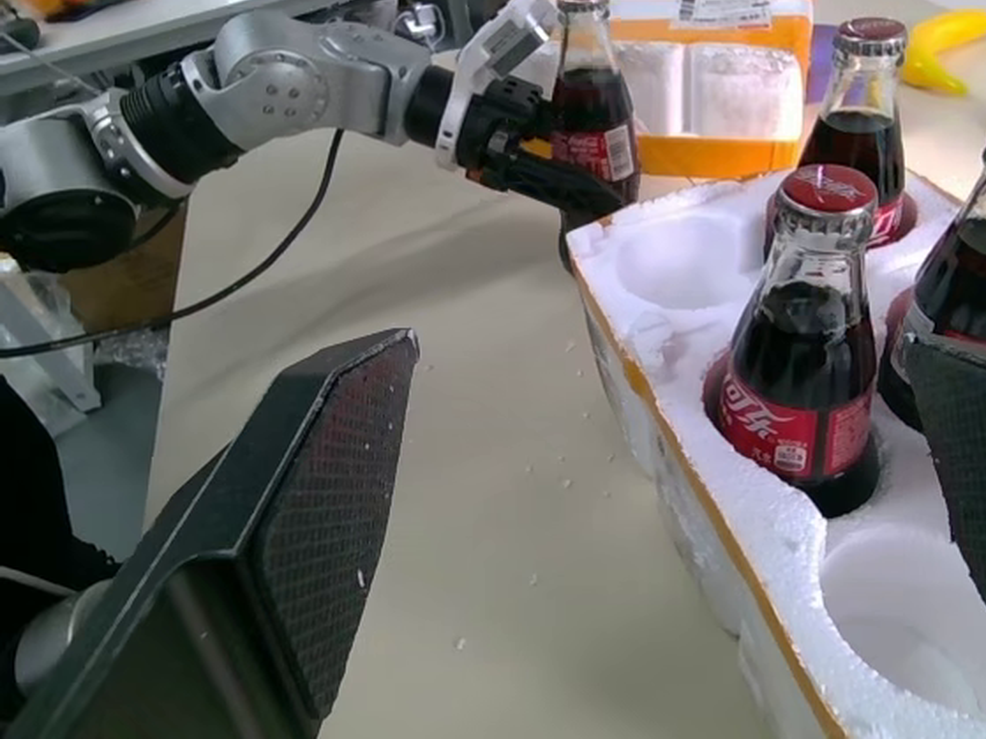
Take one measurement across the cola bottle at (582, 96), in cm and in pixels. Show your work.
Actual span ≈ 4.3 cm
Edge pixels: (552, 101), (628, 91)
Apparent span = √((628 − 552)² + (101 − 91)²) = 77 px
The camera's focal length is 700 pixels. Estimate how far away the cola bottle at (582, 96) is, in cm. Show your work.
Depth = focal length × actual span / apparent span = 700 × 4.3 / 77 = 39.1 cm
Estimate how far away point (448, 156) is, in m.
0.408
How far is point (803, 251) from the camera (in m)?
0.201
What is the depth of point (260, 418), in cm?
7.0
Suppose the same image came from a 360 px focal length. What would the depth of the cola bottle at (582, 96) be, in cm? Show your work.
Depth = focal length × actual span / apparent span = 360 × 4.3 / 77 = 20.1 cm
